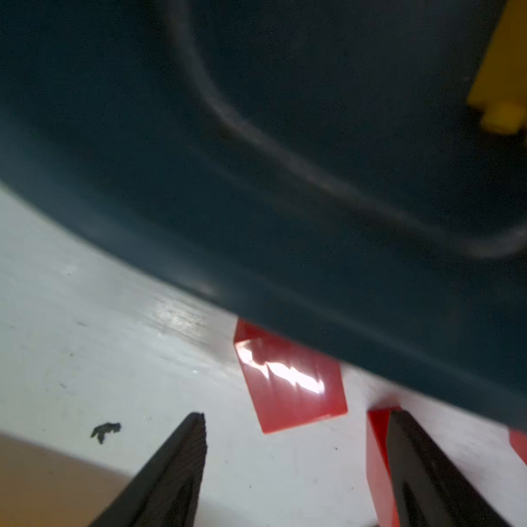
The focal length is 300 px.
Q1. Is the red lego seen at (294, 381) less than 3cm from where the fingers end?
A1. yep

